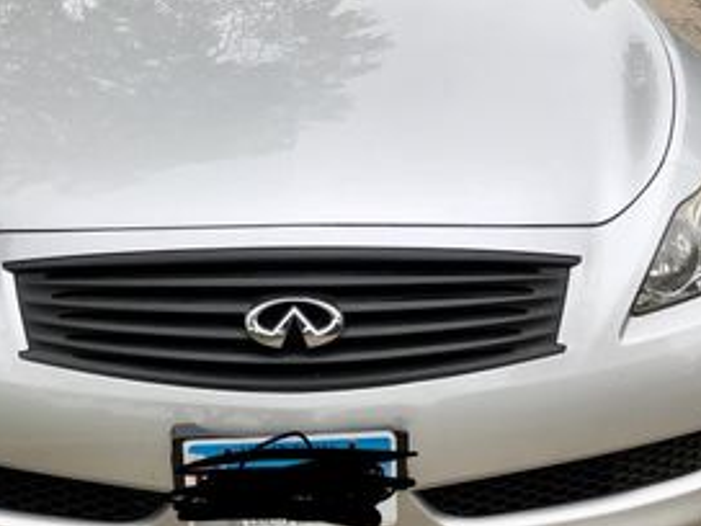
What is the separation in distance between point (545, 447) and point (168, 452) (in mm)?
617

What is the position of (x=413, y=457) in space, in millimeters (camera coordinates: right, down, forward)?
(103, 316, 2144)

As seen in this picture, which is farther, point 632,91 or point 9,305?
point 632,91

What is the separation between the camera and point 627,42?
2870mm

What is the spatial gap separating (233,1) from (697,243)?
4.14ft

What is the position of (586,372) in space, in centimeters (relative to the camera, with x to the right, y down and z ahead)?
(39, 18, 216)

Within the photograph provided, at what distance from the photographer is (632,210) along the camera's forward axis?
2.29 metres

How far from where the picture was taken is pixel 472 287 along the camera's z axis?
2.17m

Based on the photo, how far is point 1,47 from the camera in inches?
110

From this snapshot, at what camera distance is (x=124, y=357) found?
2.13 metres

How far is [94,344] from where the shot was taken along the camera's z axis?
2141mm

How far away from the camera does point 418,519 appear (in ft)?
7.23

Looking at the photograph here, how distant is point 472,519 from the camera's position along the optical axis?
7.41ft

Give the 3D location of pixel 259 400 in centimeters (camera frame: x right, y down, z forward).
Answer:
(-15, 22, 210)

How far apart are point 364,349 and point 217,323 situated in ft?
0.80

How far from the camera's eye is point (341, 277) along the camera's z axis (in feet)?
6.99

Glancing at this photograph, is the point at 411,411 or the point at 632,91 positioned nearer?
the point at 411,411

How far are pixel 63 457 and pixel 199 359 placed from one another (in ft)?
0.92

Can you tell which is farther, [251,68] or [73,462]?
[251,68]

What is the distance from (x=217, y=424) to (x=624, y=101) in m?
1.07

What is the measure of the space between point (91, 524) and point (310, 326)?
529 mm
